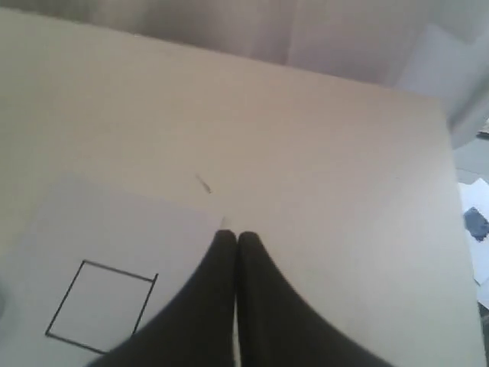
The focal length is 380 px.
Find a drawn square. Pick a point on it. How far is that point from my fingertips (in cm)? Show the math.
Where the fingertips would meet: at (241, 267), depth ≈ 12.0 cm
Drawn square: at (100, 308), depth ≈ 40.4 cm
Forward = object depth - fingertip depth = 40.4 - 12.0 = 28.4 cm
Right of the fingertips ≈ -15.1 cm
Down from the fingertips ≈ 11.8 cm
Straight-line distance = √(forward² + right² + down²) = √(28.4² + (-15.1)² + 11.8²) = 34.3 cm
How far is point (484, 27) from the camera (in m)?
0.574
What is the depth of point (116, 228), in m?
0.461
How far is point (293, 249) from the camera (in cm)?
46.4
